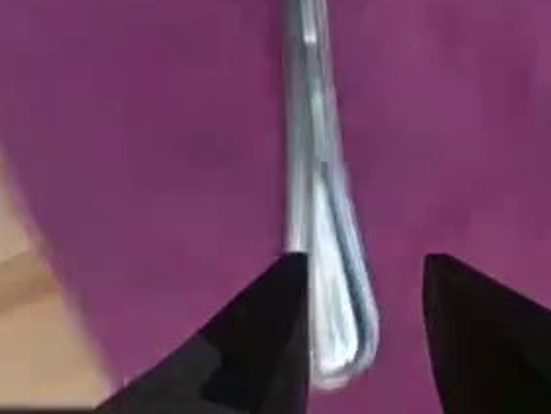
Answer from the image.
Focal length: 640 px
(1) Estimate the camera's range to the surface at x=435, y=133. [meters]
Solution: 0.133
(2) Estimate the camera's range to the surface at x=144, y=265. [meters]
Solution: 0.134
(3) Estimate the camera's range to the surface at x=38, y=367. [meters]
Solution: 0.140
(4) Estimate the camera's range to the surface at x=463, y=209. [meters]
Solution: 0.142
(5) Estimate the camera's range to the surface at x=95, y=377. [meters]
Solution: 0.144
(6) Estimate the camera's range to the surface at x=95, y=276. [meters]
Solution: 0.133
